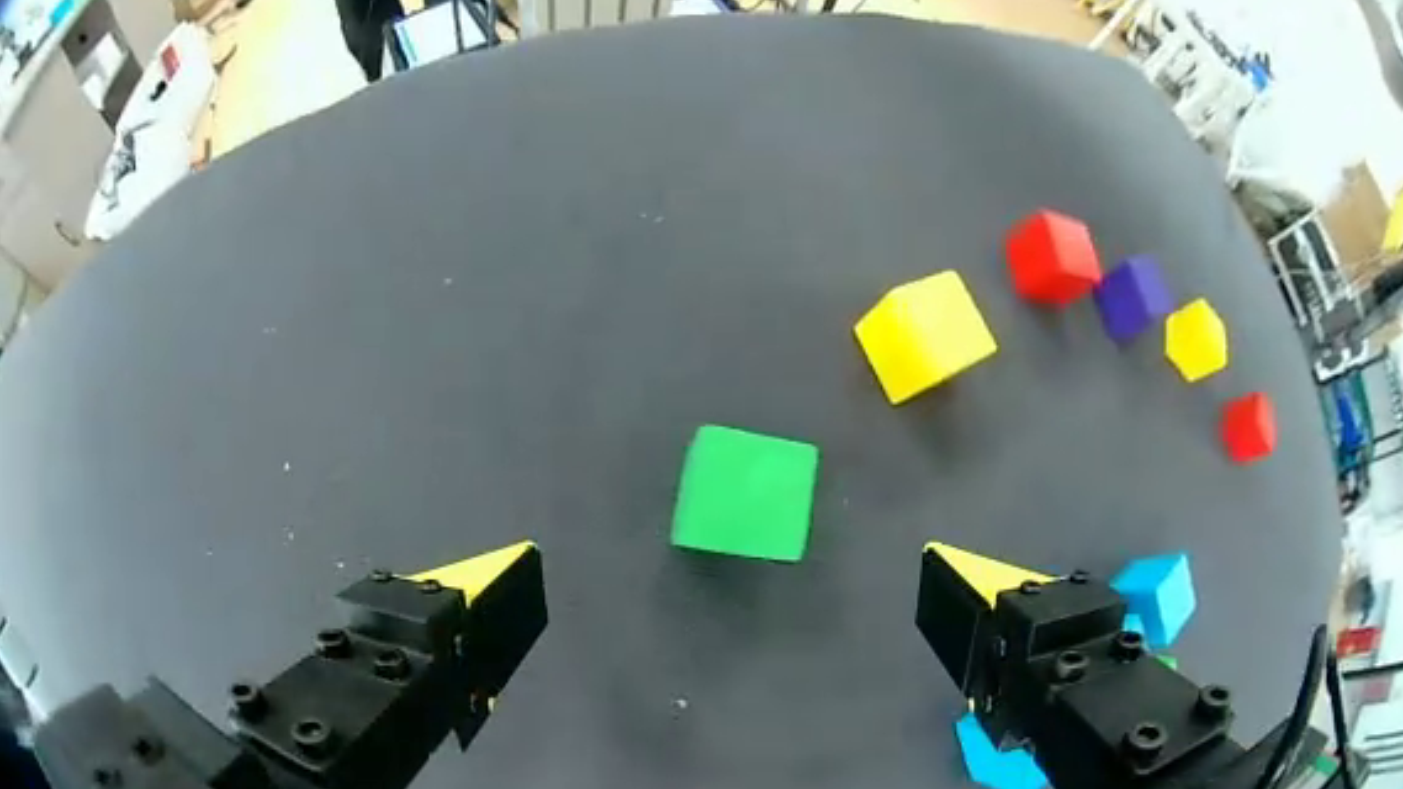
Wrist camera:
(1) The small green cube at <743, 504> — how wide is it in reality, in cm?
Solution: Approximately 3.2 cm.
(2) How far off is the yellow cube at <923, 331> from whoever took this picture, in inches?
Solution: Approximately 5.9 in.
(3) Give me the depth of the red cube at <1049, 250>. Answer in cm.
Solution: Approximately 18.7 cm.
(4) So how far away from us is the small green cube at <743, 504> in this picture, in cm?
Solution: Approximately 12.1 cm.
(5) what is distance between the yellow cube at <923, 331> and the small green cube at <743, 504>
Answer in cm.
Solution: Approximately 7.5 cm.
